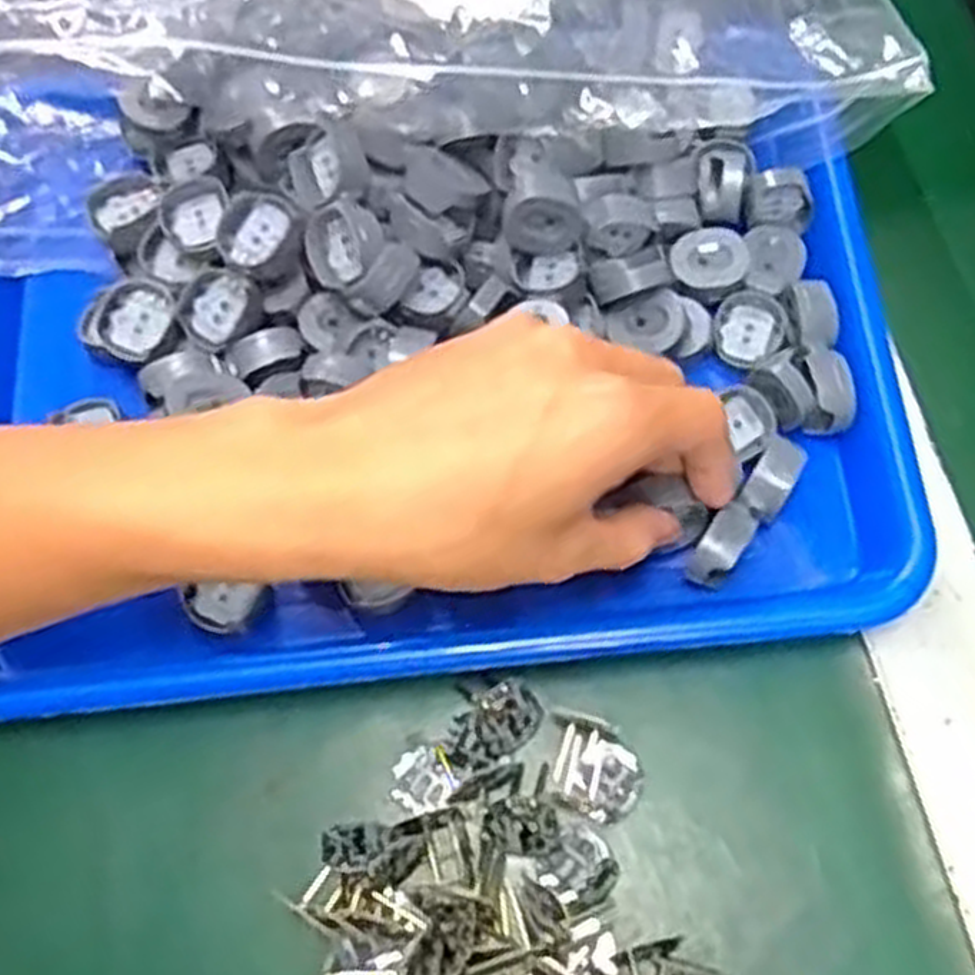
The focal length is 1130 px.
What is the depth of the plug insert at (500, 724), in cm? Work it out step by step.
Opposite edges: (449, 724), (540, 724)
Actual size ≈ 3.0 cm
Apparent size = 540 - 449 = 91 px
Depth = focal length · actual size / apparent size = 1130 · 3.0 / 91 = 37.3 cm
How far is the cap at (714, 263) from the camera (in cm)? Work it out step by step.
Opposite edges: (669, 262), (750, 262)
Actual size ≈ 3.0 cm
Apparent size = 750 - 669 = 81 px
Depth = focal length · actual size / apparent size = 1130 · 3.0 / 81 = 41.9 cm
